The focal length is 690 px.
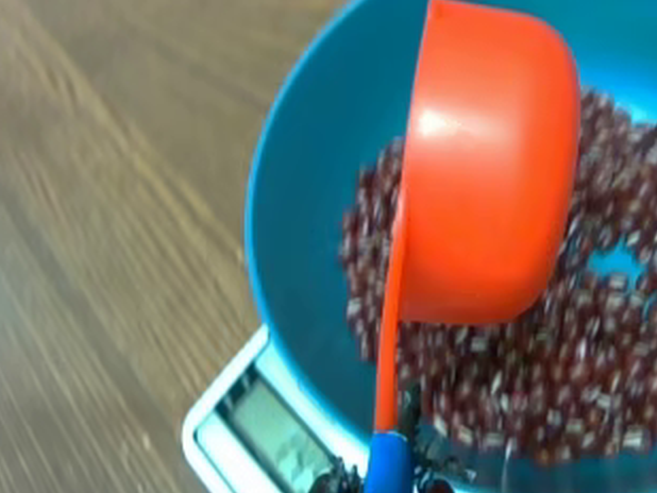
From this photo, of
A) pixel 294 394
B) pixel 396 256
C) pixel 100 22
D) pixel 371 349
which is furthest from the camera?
pixel 100 22

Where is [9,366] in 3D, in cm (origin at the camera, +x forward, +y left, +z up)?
(34.4, 15.0, -5.7)

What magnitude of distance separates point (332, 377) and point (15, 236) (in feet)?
0.850

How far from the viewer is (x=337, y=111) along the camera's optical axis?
8.82 inches

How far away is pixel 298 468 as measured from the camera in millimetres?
251

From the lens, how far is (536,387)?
188 mm

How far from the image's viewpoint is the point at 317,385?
0.171 m

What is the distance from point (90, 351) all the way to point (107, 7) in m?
0.217

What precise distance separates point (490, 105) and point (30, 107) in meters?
0.369

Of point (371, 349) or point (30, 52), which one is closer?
point (371, 349)

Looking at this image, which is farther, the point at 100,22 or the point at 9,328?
the point at 100,22

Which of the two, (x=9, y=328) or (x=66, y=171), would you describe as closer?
(x=9, y=328)

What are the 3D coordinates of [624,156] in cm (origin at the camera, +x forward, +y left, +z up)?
(22.0, -9.8, 3.0)

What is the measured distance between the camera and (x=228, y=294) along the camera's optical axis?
1.032 feet

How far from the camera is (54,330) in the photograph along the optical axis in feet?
1.126

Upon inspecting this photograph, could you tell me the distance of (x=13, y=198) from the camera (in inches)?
15.41

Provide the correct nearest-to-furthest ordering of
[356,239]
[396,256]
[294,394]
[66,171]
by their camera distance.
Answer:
1. [396,256]
2. [356,239]
3. [294,394]
4. [66,171]

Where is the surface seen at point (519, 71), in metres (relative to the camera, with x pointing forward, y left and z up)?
(0.112, -0.032, 0.029)

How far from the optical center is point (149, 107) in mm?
382

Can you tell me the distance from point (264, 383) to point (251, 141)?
130 mm

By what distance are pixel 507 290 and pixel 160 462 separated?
219mm

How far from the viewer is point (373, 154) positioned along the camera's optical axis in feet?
0.788

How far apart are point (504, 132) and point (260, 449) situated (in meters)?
0.186
